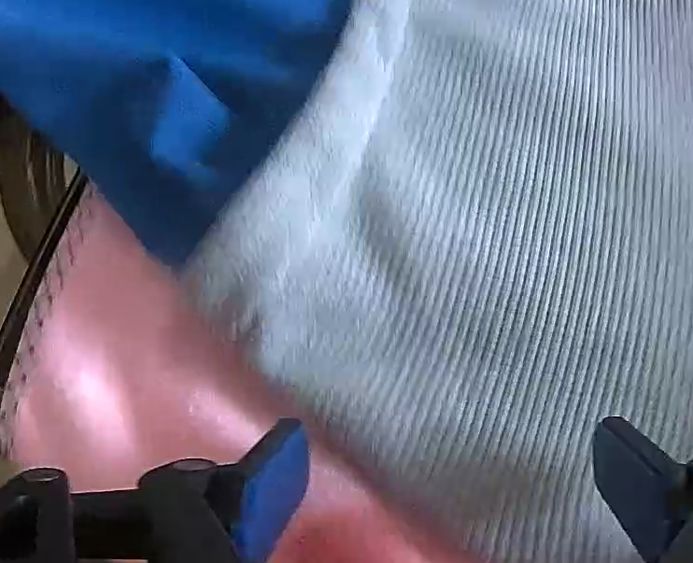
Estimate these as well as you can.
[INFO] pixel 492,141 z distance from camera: 20.7 cm.
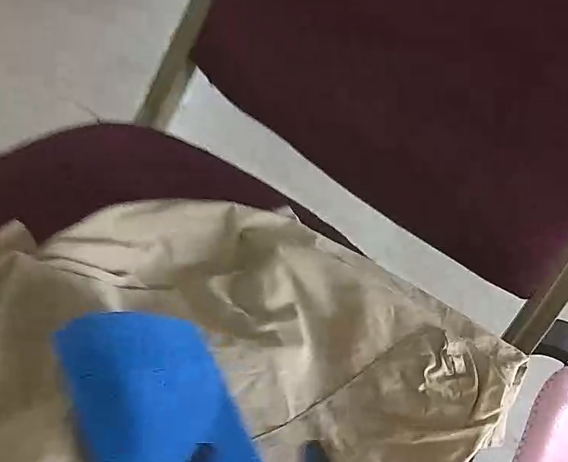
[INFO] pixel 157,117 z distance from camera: 49.5 cm.
